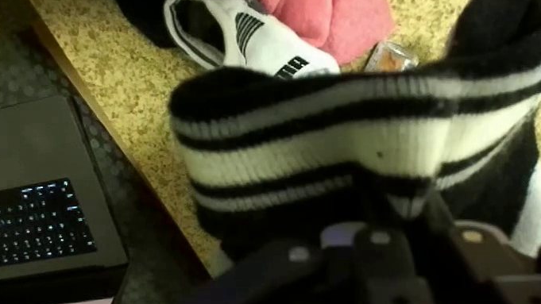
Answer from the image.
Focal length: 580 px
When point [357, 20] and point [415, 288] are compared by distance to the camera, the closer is point [415, 288].
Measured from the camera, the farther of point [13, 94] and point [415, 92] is point [13, 94].
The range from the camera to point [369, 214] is 14.6 cm.
